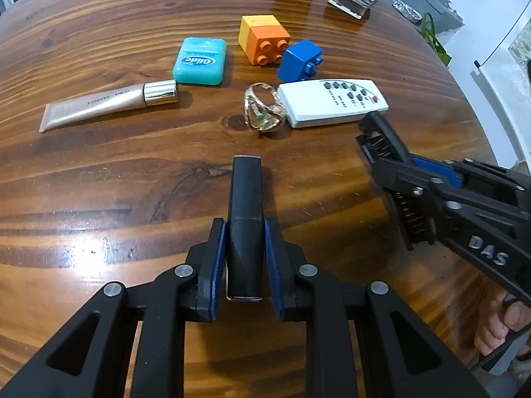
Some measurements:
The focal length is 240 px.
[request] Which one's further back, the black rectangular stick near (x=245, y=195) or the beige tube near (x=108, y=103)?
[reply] The beige tube.
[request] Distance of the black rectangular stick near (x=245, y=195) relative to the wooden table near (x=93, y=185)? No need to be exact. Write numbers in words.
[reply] Ten centimetres.
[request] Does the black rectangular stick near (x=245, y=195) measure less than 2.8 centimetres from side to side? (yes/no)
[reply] Yes.
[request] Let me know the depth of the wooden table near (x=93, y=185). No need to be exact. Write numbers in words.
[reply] Fourteen centimetres.
